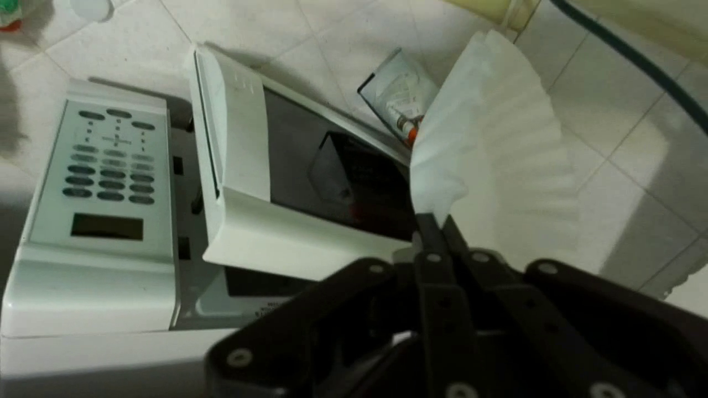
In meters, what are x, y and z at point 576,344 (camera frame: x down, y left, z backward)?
(0.029, -0.045, -0.083)

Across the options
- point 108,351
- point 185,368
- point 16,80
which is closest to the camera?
point 108,351

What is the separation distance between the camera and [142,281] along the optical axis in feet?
0.77

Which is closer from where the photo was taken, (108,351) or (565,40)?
(108,351)

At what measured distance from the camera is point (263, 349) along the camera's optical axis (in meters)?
0.09

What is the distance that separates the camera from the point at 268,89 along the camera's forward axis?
39.9 cm

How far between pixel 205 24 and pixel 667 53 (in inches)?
17.34

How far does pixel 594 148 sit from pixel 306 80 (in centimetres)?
32.2

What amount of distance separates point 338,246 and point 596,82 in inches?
14.03

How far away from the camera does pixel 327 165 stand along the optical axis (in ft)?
1.60

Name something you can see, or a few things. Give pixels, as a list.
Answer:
- white bowl [492,143]

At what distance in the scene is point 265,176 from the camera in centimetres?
25.2

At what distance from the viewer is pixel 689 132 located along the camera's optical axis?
37.1cm

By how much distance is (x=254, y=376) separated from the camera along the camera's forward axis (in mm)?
83

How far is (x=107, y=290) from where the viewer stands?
22.0 cm

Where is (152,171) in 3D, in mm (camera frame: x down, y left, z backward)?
(-23, 156, -310)

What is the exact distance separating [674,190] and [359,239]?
1.040 feet

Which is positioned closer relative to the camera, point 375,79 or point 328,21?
point 328,21
